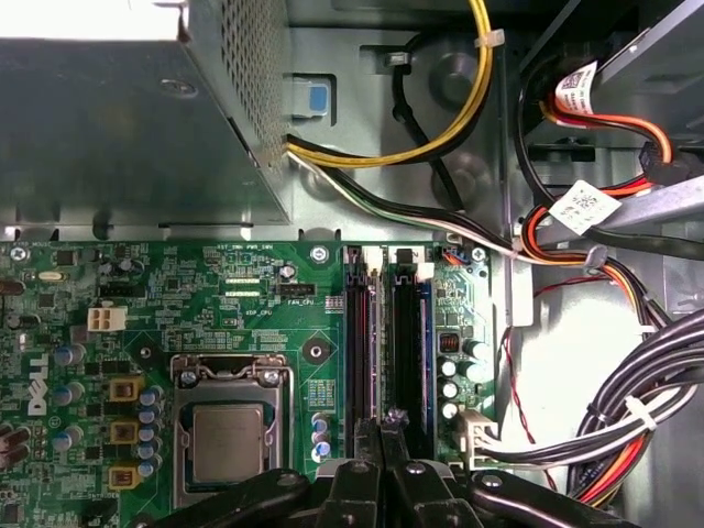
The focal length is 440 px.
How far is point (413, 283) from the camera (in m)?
0.185
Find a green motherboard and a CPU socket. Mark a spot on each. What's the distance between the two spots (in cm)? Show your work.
Green motherboard: pixel (172, 371), depth: about 19.0 cm
CPU socket: pixel (233, 402), depth: about 18.8 cm
Offset across the image: about 3.0 cm
Depth offset = 19.0 - 18.8 = 0.2 cm
Straight-line distance = sqrt(offset across the image^2 + depth offset^2) = sqrt(3.0^2 + 0.2^2) = 3.0 cm
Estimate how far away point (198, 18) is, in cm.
6.3
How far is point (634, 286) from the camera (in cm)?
17.2
